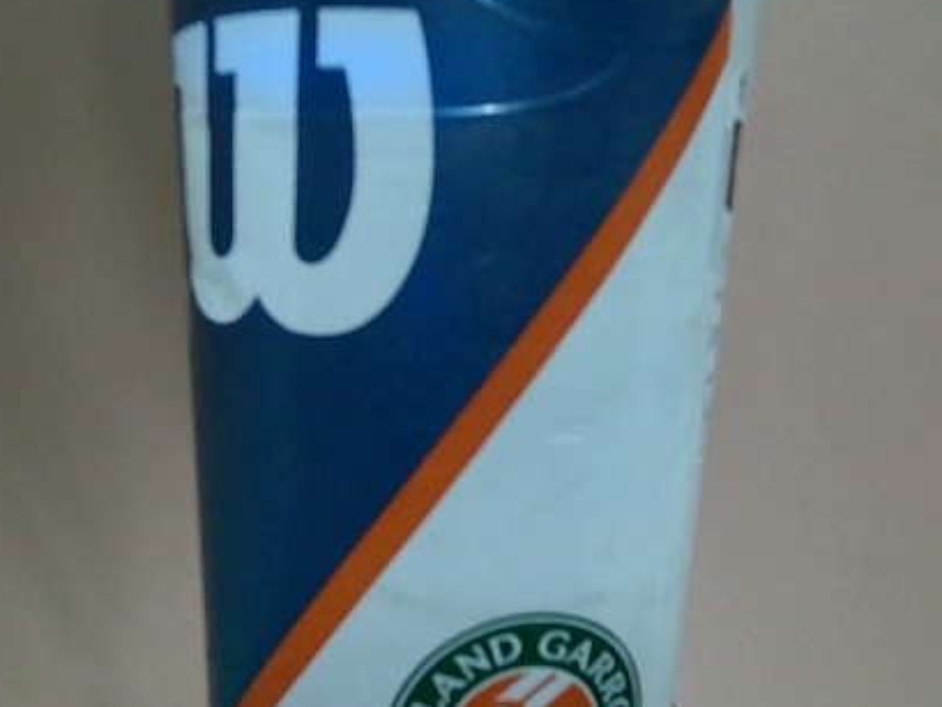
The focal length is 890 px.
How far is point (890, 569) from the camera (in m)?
0.28
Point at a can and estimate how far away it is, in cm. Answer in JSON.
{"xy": [473, 431], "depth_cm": 8.1}
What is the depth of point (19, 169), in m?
0.25
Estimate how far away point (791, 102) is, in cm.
26.3
